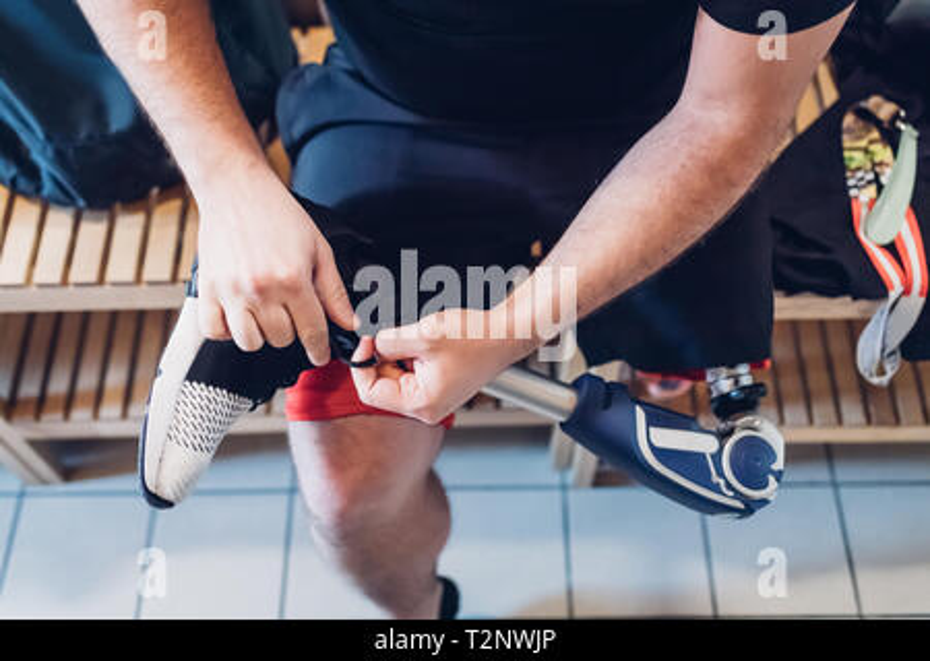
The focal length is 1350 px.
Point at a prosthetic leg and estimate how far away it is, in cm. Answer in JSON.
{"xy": [579, 412], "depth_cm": 103.2}
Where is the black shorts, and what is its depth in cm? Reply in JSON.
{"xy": [521, 209], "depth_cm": 111.2}
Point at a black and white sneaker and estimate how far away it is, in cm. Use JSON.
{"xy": [222, 385], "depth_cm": 103.5}
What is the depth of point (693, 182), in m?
0.999
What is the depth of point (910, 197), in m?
1.146
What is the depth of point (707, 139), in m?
0.990
